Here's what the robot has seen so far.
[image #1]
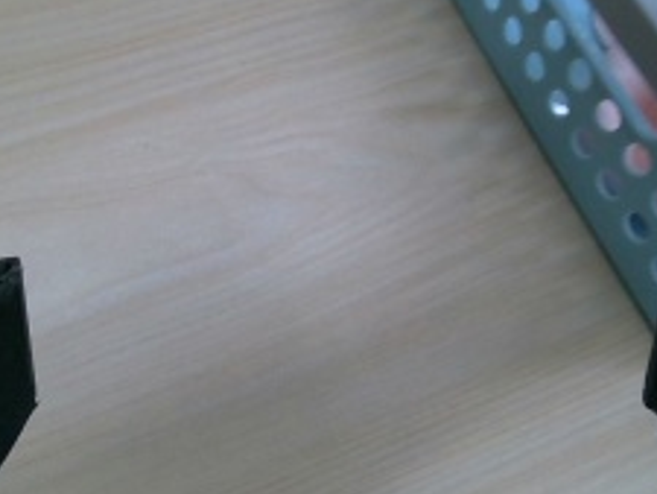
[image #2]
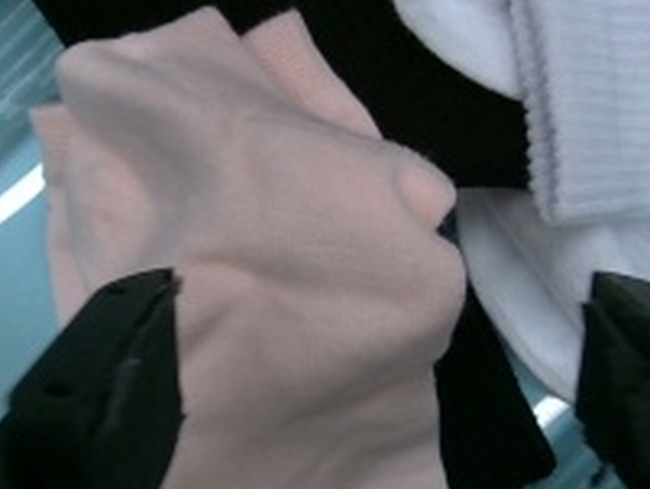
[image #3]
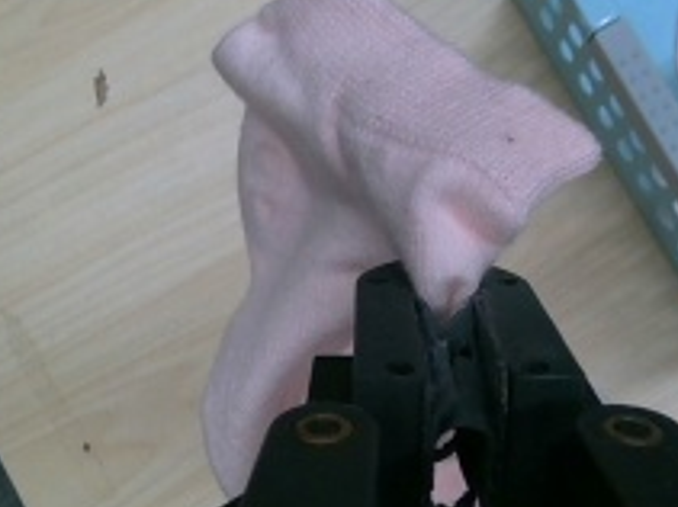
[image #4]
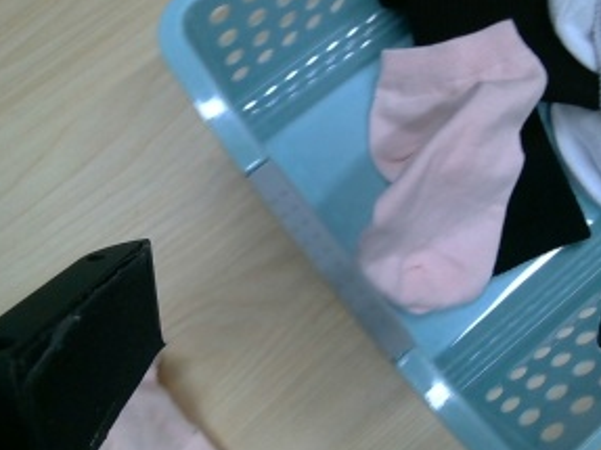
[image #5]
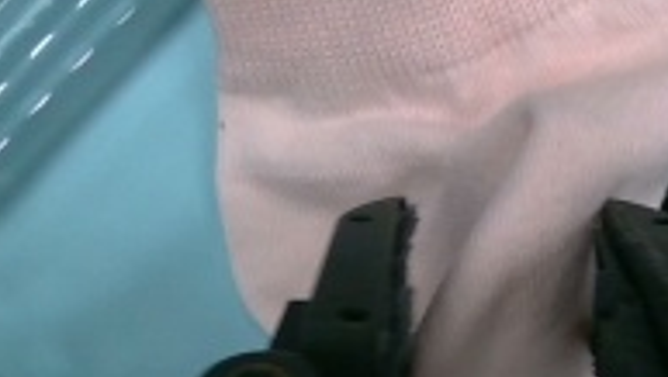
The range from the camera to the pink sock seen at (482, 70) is 10 cm.
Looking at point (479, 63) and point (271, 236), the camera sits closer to point (479, 63).
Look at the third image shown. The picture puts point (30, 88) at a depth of 31 cm.
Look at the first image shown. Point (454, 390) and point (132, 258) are 11 cm apart.
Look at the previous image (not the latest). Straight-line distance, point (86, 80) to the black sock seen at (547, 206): 25 cm.
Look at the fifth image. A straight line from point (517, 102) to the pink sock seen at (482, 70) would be 1 cm long.
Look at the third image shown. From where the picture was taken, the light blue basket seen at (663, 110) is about 20 cm away.
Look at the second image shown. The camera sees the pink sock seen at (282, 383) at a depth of 10 cm.
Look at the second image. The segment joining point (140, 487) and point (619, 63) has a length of 12 cm.
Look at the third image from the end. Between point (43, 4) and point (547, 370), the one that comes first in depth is point (547, 370).
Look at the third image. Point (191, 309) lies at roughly 29 cm from the camera.
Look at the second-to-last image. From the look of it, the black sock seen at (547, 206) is 22 cm from the camera.
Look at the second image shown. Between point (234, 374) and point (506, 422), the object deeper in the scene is point (506, 422).
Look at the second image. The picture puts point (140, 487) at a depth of 8 cm.
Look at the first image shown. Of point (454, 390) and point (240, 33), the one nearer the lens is point (454, 390).
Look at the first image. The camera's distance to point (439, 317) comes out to 20 cm.
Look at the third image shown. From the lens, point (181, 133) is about 30 cm away.
